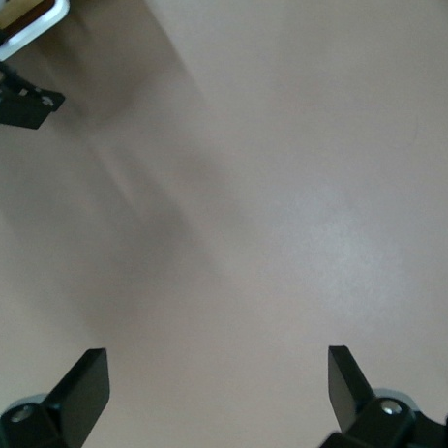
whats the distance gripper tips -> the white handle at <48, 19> 39.8 cm away.
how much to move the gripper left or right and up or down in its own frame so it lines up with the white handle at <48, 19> Go 19.0 cm to the left and 23.9 cm up.
